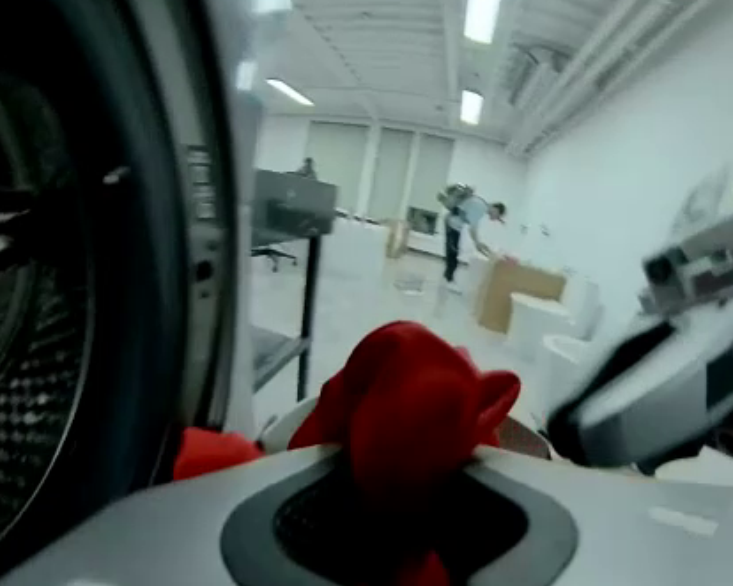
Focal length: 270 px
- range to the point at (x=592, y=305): 1.537 m
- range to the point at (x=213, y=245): 0.206 m
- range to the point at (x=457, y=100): 3.517 m
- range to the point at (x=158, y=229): 0.149 m
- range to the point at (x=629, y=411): 0.060 m
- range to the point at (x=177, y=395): 0.186 m
